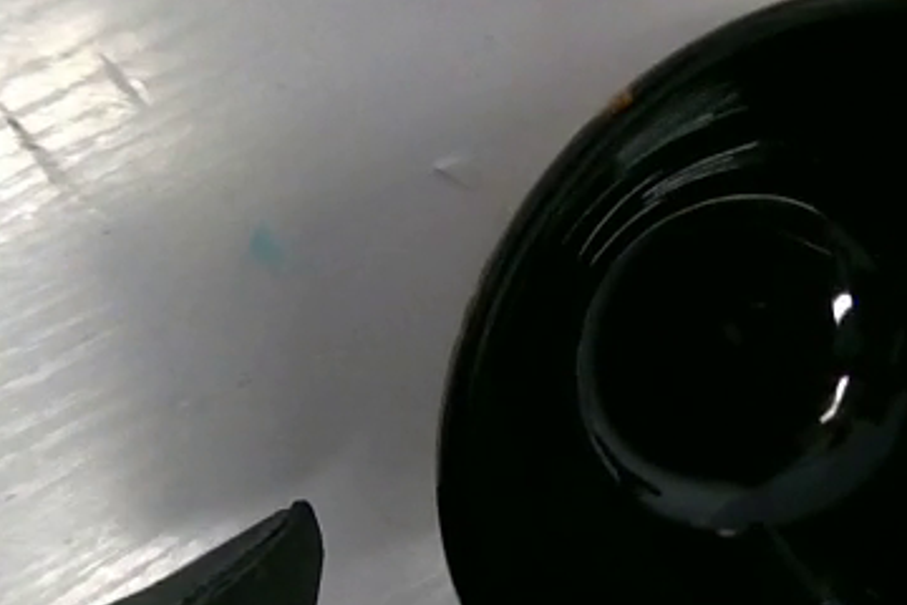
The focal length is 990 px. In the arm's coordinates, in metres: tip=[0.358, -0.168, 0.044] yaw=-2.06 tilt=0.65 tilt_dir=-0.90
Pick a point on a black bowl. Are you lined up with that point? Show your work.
Black bowl: at (860, 283)
Going straight down, the gripper lands at: (529, 539)
Error right in the image ≈ 0.062 m
Error up in the image ≈ 0.035 m
Image right, in the arm's axes = (cos(yaw), sin(yaw)) = (cos(-2.06), sin(-2.06)) = (-0.470, -0.883)
Image up, in the arm's axes = (-sin(yaw), cos(yaw)) = (0.883, -0.470)
Move = error right × image right + error up × image up = 0.062 × (-0.470, -0.883) + 0.035 × (0.883, -0.470) = (0.002, -0.071) m
New position = tip + move = (0.358, -0.168) + (0.002, -0.071) = (0.360, -0.239) m
Distance to move = √(0.002² + (-0.071)²) = 0.071 m
Lined up (within 0.02 m)? 0.071 ≥ 0.02, so no
